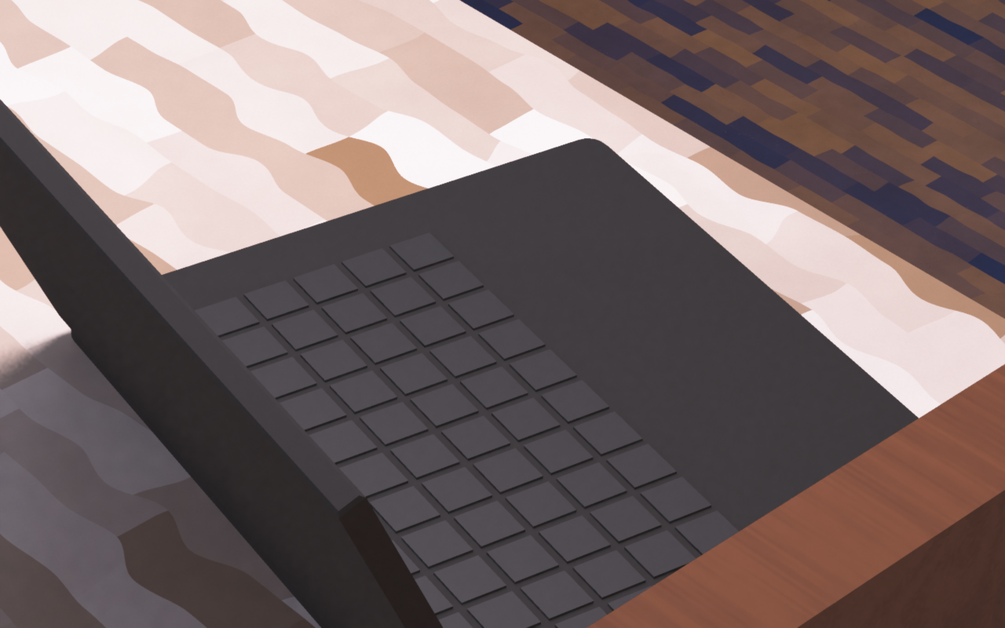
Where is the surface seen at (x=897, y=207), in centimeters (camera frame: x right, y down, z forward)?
(33.5, -9.0, 288.7)

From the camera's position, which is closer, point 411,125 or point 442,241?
point 442,241

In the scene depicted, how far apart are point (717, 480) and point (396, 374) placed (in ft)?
0.371

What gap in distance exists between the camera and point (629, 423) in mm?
1094

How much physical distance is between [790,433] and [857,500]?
0.583m

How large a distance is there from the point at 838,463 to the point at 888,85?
1.990 meters

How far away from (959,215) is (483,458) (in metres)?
1.852

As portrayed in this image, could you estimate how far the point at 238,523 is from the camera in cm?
105.6

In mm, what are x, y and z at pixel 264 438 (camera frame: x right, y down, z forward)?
(-57, 30, 811)

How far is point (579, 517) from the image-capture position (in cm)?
105.3

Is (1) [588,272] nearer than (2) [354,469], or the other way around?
(2) [354,469]

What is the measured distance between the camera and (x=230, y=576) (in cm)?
104.4

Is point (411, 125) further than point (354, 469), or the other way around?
point (411, 125)

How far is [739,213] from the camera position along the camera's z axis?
1212mm

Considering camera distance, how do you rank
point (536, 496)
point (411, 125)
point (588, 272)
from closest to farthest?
point (536, 496) → point (588, 272) → point (411, 125)

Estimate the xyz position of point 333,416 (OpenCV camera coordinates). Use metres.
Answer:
(-0.054, 0.033, 1.088)

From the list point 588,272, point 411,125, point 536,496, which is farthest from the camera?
point 411,125

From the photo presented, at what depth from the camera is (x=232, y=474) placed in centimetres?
95.5

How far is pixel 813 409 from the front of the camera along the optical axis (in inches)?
43.45

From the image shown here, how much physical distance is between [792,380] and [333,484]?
0.353m

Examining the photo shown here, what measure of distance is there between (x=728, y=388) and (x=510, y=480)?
0.088 metres

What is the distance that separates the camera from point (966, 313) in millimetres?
1170

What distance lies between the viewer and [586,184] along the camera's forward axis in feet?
3.942
